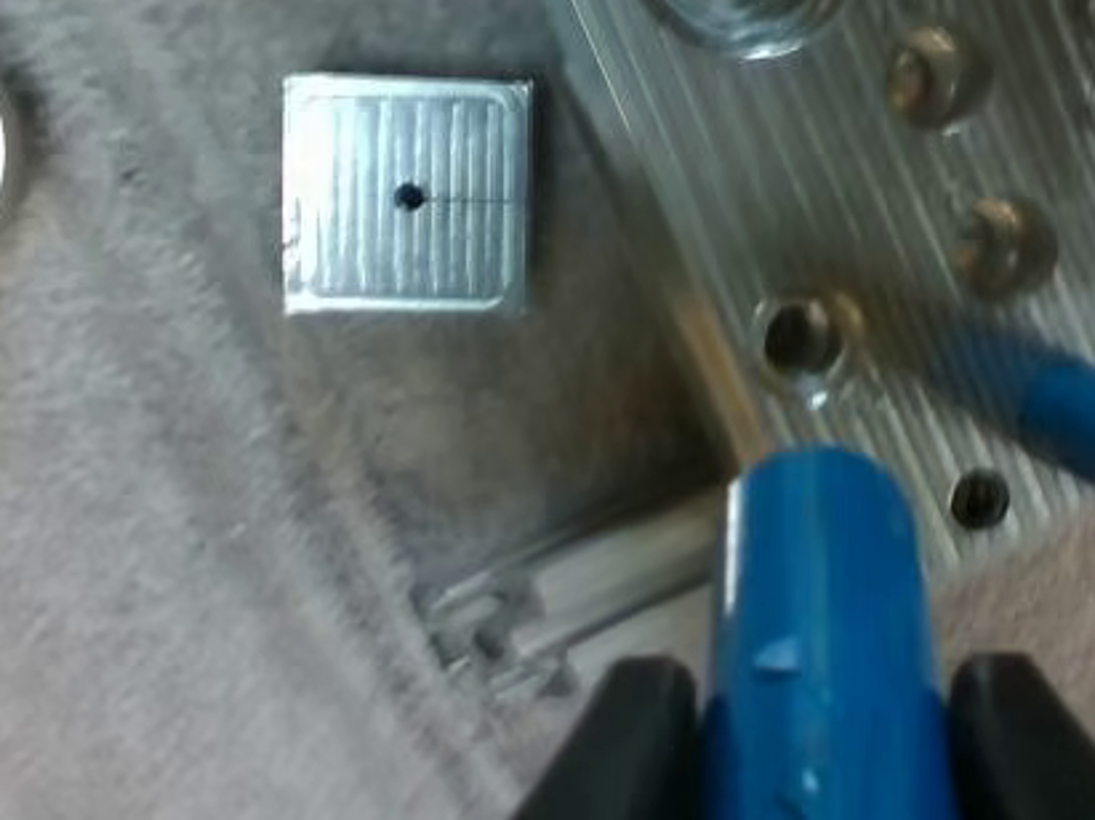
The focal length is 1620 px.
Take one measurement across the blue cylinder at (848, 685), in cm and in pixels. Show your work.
True size ≈ 1.4 cm
Edge pixels: (712, 685), (936, 685)
Size in pixels = 936 − 712 = 224 px
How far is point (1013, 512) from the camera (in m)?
0.272
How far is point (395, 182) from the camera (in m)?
0.270
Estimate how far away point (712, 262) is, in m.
0.256
